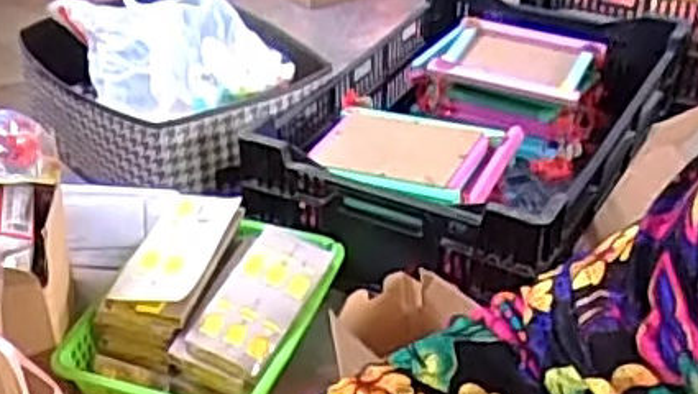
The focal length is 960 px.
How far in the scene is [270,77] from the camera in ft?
4.507

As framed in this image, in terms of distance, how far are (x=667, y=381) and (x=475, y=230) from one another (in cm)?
79.1

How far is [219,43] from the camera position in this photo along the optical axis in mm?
1402

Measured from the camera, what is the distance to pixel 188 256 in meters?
1.109

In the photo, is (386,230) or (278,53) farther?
(278,53)

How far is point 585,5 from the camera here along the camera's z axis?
1.558 metres

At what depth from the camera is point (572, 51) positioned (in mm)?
1496

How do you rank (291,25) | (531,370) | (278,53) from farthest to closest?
(291,25)
(278,53)
(531,370)

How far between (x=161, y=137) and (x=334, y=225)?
0.260 m

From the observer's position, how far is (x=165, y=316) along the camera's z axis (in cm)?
101.5

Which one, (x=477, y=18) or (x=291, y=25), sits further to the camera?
(x=291, y=25)

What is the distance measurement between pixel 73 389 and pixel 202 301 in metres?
0.174

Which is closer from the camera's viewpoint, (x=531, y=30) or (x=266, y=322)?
(x=266, y=322)

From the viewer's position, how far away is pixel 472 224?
1.093m

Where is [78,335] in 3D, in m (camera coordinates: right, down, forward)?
(-0.304, 0.156, 1.050)

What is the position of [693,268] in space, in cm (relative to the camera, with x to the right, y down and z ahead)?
(10.1, 2.1, 28.7)

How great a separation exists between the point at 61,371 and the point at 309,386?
0.300 metres

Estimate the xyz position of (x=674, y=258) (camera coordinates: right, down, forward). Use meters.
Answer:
(0.099, 0.019, 0.300)

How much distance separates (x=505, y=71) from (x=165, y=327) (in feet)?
2.359

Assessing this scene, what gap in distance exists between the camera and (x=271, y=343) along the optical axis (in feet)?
3.355

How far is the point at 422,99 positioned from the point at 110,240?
55.8 cm

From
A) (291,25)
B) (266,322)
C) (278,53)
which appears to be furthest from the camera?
(291,25)

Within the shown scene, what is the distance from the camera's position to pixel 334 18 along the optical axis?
2.008 meters
